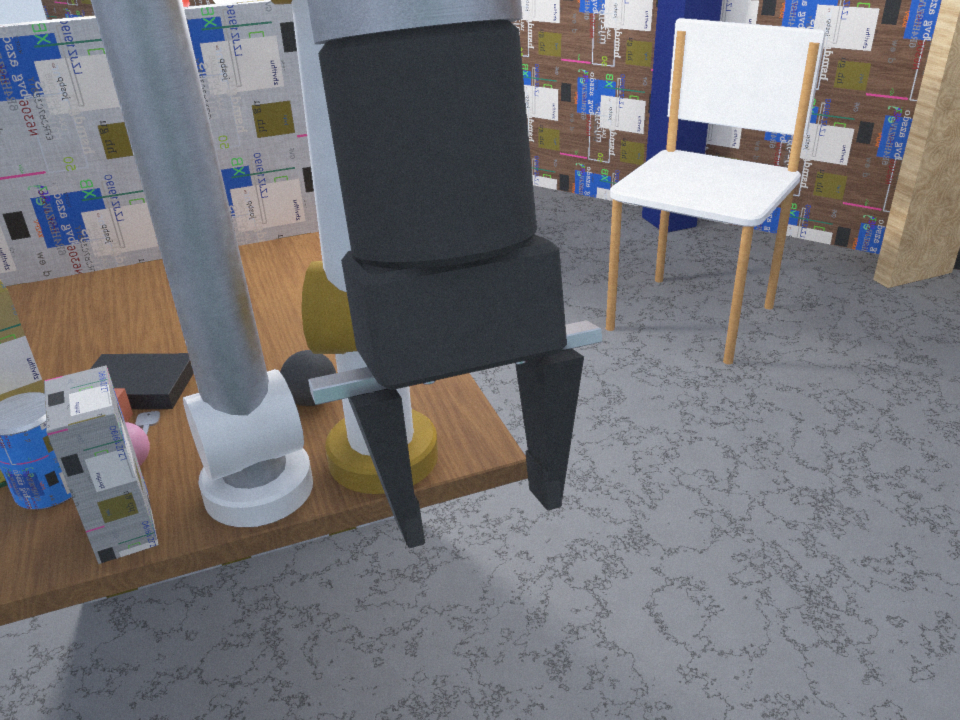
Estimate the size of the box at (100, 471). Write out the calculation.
Physical size ≈ 18.8 cm
Edges: (69, 375), (127, 554)
Size in pixels = √((127 - 69)² + (554 - 375)²) = 188 px
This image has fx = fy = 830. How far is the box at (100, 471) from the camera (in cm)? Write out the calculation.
Depth = focal length · physical size / size in pixels = 830 · 18.8 / 188 = 83.0 cm
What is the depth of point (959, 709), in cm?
147.1
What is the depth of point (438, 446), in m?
0.977
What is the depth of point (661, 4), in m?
2.890
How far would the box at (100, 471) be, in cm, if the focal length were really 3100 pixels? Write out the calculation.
Depth = focal length · physical size / size in pixels = 3100 · 18.8 / 188 = 310.0 cm
